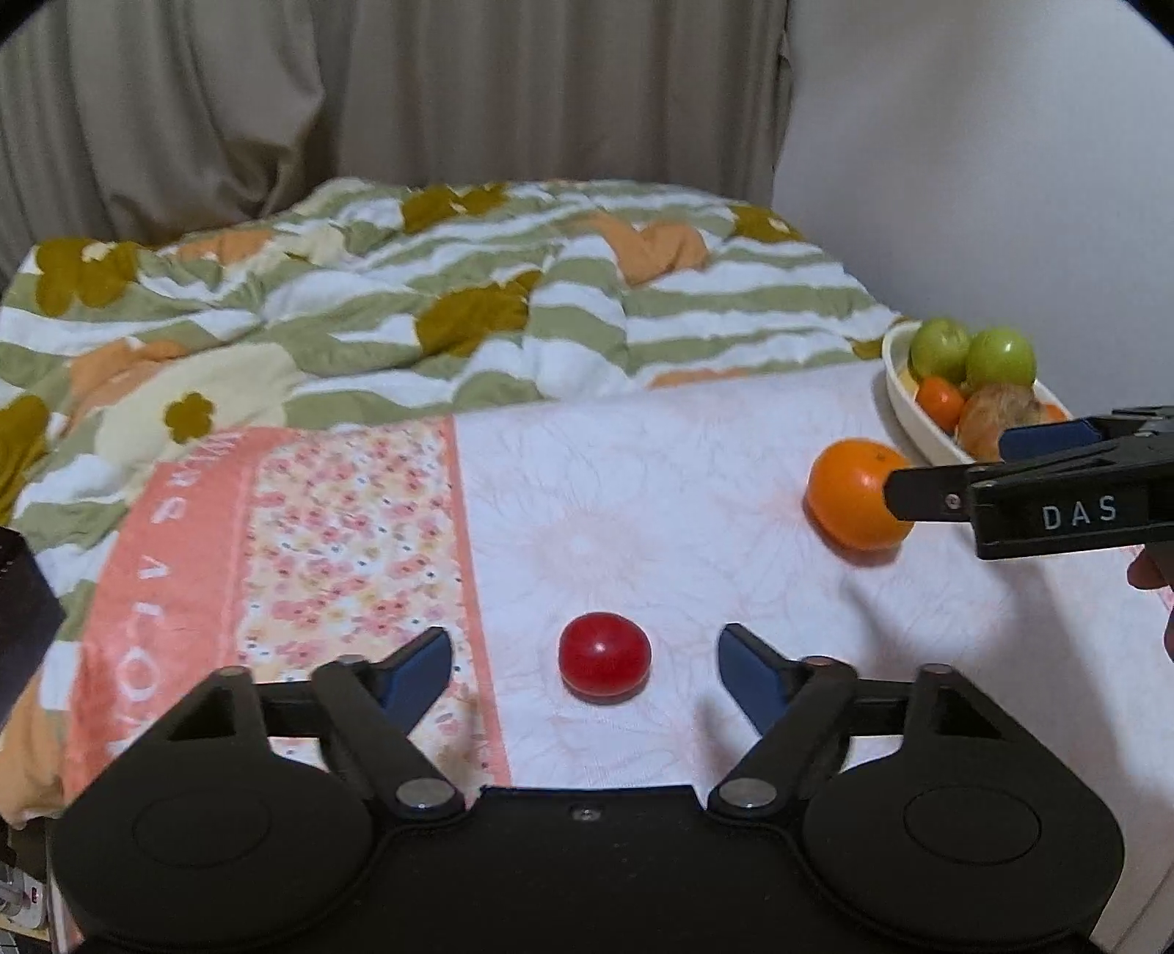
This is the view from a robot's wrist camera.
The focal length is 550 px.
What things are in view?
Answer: tomato, orange, bowl of produce, bedding, curtain, another gripper
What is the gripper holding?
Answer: nothing
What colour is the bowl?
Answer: The bowl is white.
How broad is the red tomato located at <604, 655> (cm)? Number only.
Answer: 3.4
